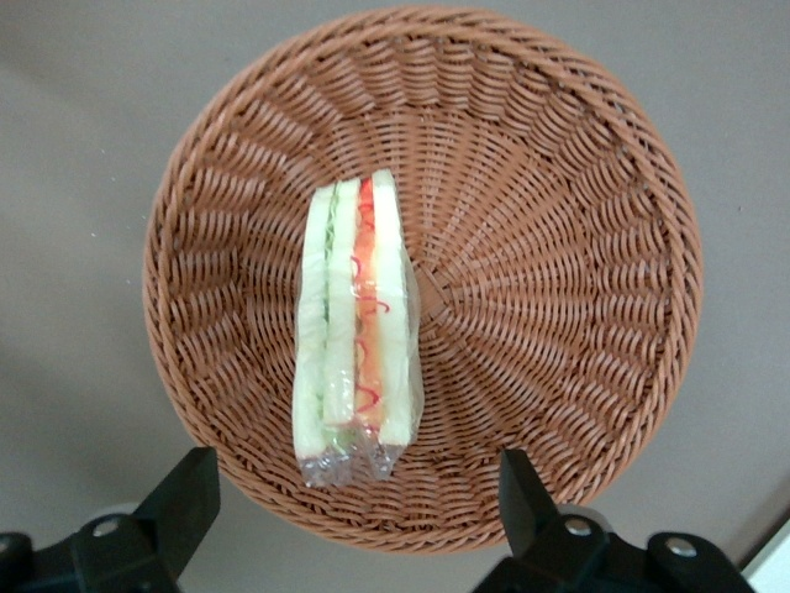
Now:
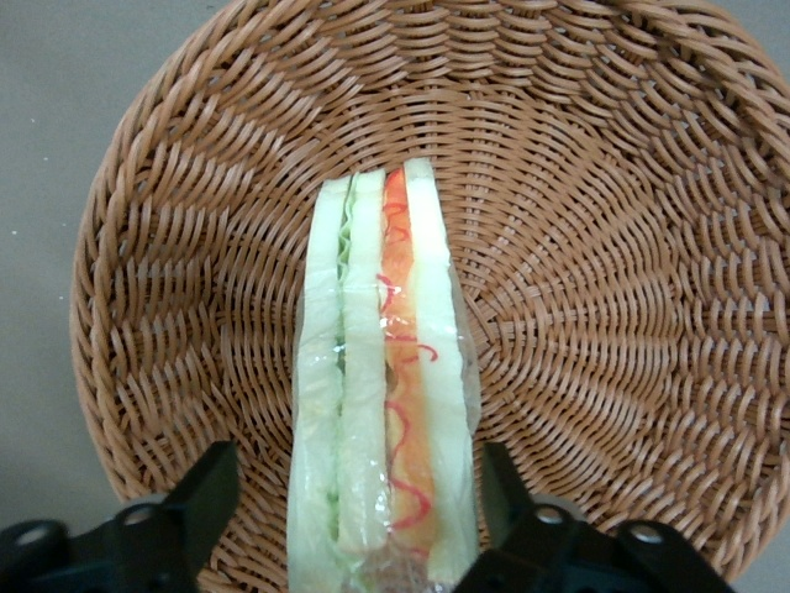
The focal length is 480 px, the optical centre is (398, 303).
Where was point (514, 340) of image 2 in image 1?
[463, 301]
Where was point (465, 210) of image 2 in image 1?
[422, 205]
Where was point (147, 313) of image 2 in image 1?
[194, 290]
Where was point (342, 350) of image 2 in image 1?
[326, 307]
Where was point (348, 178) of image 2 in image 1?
[333, 185]
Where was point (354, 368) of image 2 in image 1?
[334, 318]
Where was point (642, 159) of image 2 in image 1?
[556, 161]
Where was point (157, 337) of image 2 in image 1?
[201, 307]
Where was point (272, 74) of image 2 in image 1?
[275, 114]
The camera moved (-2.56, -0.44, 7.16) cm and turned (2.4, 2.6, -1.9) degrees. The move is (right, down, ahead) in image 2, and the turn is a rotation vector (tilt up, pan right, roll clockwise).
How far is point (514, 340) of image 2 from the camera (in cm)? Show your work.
In image 1: (463, 301)
Lens distortion: small
Corrected for the turn = (463, 301) rotated by (-2.4, -2.6, 1.9) degrees = (441, 323)
Shift in x = 441 - 514 = -73 px
Pixels from centre = 441 - 398 = 43 px
Depth = (focal length * move right - pixels from centre * move ahead) / shift = (480 * (-2.56) - 43 * 7.16) / (-73) = (-1228.8 - 307.88) / (-73) = -1536.68 / (-73) = 21.1 cm
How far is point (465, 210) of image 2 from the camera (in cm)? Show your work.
In image 1: (422, 205)
Lens distortion: small
Corrected for the turn = (422, 205) rotated by (-2.4, -2.6, 1.9) degrees = (403, 226)
Shift in x = 403 - 465 = -62 px
Pixels from centre = 403 - 398 = 5 px
Depth = (focal length * move right - pixels from centre * move ahead) / shift = (480 * (-2.56) - 5 * 7.16) / (-62) = (-1228.8 - 35.8) / (-62) = -1264.6 / (-62) = 20.4 cm
